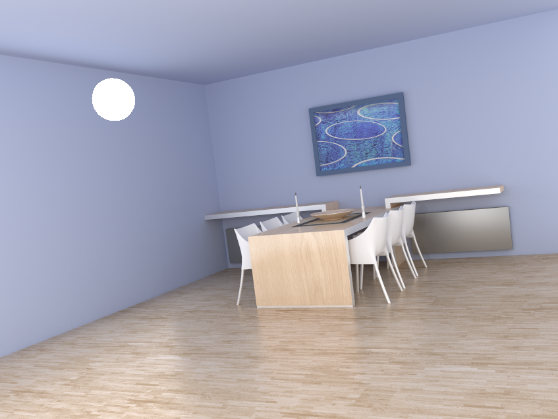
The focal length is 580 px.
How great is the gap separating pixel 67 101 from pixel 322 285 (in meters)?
3.23

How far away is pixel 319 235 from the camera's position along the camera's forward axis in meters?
5.43

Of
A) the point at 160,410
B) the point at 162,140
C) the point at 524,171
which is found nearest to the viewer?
the point at 160,410

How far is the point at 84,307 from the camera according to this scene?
602 centimetres

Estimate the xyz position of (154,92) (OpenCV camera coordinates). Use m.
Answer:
(-1.58, -1.48, 7.39)

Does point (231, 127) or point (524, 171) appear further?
point (231, 127)

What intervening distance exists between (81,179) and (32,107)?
89 centimetres

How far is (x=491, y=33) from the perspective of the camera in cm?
678

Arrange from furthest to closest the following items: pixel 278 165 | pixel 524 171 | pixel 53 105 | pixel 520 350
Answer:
pixel 278 165 > pixel 524 171 > pixel 53 105 > pixel 520 350

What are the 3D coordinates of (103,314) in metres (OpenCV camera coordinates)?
(-1.89, 1.13, 6.25)

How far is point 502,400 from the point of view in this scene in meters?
3.02

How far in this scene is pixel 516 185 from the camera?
22.4 ft

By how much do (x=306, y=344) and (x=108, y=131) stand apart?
3587 mm

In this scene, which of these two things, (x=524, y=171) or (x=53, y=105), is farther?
(x=524, y=171)

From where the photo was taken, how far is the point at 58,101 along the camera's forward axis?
5946 millimetres

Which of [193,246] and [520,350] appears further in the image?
[193,246]

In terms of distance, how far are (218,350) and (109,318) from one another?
2111 millimetres

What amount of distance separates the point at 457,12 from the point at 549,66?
4.44 feet

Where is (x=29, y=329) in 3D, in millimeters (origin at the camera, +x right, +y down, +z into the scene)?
(-2318, 1116, 5382)

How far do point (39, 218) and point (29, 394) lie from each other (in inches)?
82.1

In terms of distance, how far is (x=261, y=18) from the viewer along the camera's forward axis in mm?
5272

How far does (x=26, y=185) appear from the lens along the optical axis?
5484 mm

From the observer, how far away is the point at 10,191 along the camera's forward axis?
533 centimetres
